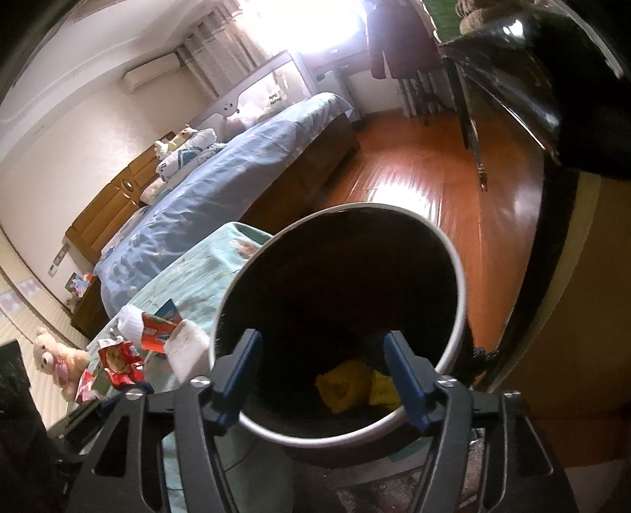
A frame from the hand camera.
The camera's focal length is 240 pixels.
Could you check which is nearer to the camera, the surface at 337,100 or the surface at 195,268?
The surface at 195,268.
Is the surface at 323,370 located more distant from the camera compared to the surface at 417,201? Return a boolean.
False
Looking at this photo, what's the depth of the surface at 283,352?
239 mm.
